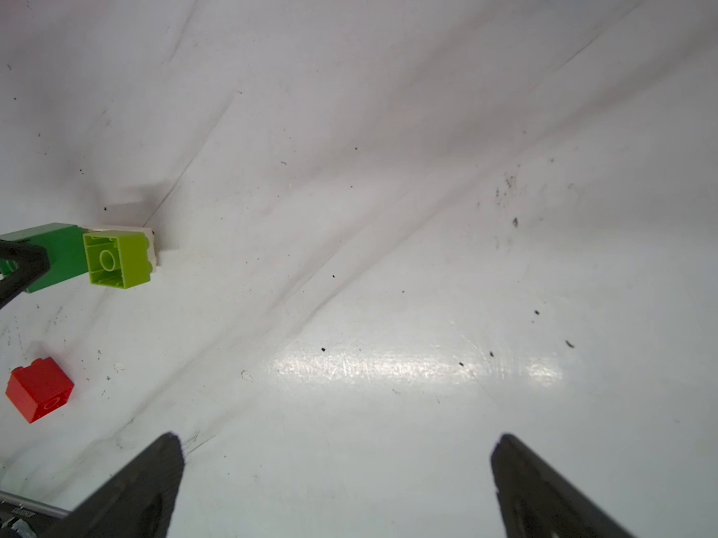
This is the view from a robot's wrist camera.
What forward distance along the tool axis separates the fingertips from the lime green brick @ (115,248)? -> ~5.1 in
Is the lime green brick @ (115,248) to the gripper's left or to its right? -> left
